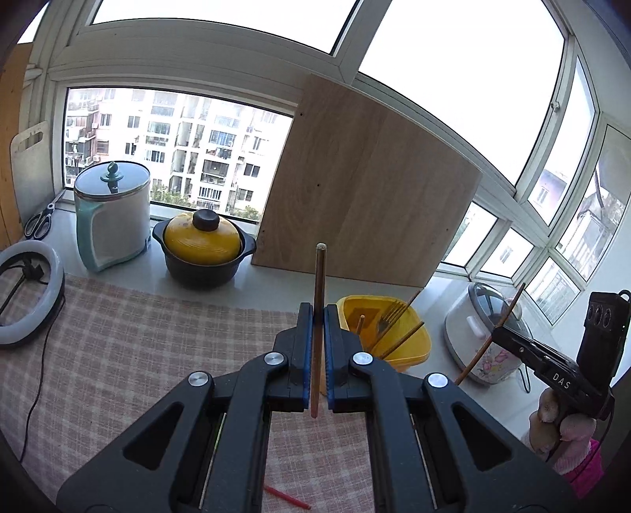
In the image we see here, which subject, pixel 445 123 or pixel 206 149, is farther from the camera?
pixel 445 123

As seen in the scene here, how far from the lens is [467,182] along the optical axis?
1.870ft

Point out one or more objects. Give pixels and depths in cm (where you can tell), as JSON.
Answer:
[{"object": "yellow-lidded black pot", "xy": [203, 248], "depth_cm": 37.2}, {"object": "red stick", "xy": [286, 497]}, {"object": "brown chopstick", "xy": [320, 284]}, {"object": "wooden board", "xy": [363, 189], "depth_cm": 50.3}, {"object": "yellow utensil bin", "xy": [398, 335], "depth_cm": 36.9}, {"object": "ring light", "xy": [24, 292]}]

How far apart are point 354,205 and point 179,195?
1.402 feet

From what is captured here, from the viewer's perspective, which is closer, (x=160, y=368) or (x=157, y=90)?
(x=160, y=368)

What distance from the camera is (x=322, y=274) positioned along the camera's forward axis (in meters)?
0.119

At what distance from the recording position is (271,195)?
1.513ft

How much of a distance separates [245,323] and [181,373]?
148mm

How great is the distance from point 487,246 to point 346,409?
1.114m

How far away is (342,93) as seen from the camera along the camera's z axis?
388 millimetres

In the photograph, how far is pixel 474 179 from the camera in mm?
571

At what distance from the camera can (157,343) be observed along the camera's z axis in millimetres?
287

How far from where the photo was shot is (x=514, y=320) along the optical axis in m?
0.429

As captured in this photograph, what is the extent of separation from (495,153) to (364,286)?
2.273 feet

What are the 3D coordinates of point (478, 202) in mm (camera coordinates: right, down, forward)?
(584, -168, 722)

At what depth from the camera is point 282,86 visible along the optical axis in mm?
378

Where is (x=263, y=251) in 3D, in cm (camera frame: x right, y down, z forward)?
(-11.4, 0.7, 51.7)

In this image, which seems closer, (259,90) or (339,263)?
(259,90)
